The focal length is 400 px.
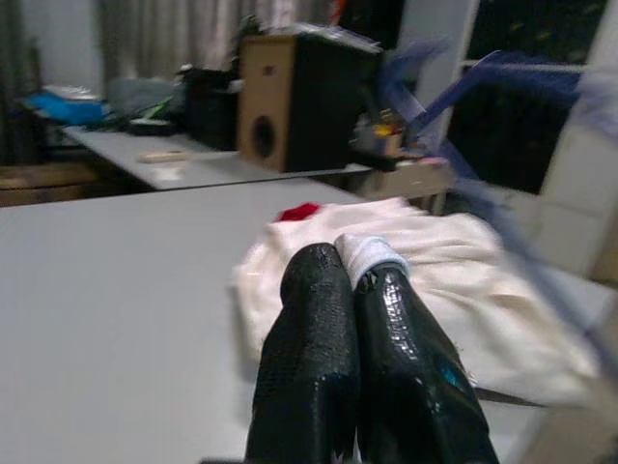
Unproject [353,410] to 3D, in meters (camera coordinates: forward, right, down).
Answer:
(0.061, 0.006, 0.028)

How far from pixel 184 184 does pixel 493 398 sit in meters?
0.709

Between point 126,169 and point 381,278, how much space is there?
963 millimetres

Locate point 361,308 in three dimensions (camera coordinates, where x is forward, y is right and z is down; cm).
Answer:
(7.3, 0.9, 1.4)

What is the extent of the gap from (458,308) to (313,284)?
0.329 meters

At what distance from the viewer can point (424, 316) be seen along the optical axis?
69 mm

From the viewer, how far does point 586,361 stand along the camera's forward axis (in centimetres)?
36.2

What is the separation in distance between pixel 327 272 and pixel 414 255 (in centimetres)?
35.1

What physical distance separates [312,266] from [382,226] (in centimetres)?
41.9

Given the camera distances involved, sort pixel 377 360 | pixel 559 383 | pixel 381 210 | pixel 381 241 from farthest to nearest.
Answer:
pixel 381 210 → pixel 559 383 → pixel 381 241 → pixel 377 360

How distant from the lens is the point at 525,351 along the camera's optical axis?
0.363m

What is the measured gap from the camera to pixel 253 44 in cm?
102.6

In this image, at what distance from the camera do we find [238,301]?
1.416ft

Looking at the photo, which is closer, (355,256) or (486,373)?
(355,256)

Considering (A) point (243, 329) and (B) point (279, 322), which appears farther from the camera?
(A) point (243, 329)

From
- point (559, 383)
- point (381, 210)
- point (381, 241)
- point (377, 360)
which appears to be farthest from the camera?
point (381, 210)

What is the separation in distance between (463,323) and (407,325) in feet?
1.086

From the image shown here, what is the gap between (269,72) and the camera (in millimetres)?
1009

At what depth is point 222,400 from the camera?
308mm

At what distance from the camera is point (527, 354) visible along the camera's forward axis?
1.189 feet

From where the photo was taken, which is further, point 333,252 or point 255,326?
point 255,326

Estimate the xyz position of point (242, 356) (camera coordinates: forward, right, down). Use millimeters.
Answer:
(352, -64, 112)

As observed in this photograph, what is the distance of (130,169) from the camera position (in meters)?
0.906
